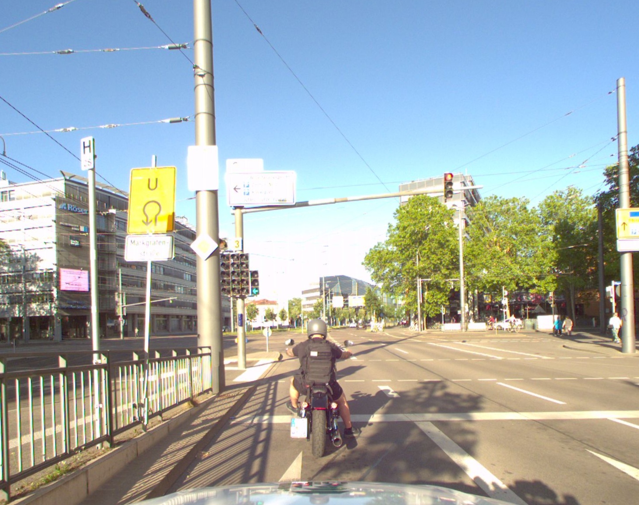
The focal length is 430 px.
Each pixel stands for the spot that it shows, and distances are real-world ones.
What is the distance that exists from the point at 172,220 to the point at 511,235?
64.0 meters

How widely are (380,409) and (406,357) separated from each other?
10.9 m

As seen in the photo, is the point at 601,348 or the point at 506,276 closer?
the point at 601,348

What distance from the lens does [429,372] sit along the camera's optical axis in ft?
40.5

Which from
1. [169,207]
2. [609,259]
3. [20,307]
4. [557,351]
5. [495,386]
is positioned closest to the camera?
[169,207]

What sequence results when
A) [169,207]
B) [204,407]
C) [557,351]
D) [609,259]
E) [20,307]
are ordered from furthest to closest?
1. [20,307]
2. [609,259]
3. [557,351]
4. [204,407]
5. [169,207]

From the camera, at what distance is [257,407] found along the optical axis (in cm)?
734

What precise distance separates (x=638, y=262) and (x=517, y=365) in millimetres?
26885

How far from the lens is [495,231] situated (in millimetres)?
64096

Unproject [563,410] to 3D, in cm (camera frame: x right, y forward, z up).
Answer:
(412, 696, -263)

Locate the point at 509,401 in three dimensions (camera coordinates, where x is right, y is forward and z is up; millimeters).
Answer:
(3588, 7780, -2774)

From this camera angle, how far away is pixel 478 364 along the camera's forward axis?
14.4 metres

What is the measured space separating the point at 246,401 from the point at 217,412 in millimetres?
1646

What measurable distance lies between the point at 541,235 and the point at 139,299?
223 feet

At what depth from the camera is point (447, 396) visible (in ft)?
27.2

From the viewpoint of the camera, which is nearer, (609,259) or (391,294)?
(609,259)

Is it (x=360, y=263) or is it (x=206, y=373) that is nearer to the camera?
(x=206, y=373)

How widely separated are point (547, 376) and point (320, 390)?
9042 mm

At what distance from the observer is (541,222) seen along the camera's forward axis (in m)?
64.8

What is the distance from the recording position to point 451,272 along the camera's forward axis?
6516 centimetres

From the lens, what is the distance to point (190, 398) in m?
6.56

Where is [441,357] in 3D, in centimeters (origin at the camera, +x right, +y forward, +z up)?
(505, 1733, -434)

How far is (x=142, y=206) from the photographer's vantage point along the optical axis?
5.53 m
